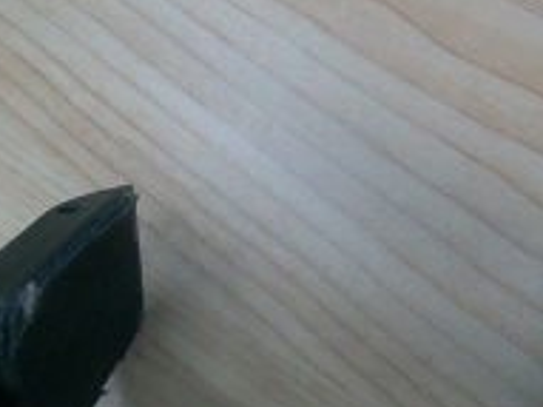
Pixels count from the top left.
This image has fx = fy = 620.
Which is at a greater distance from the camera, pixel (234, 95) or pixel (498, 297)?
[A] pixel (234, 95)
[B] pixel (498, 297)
[A] pixel (234, 95)
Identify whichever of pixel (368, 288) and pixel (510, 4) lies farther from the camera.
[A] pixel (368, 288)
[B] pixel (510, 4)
[B] pixel (510, 4)
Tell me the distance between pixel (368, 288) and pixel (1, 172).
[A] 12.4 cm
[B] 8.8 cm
[B] 8.8 cm
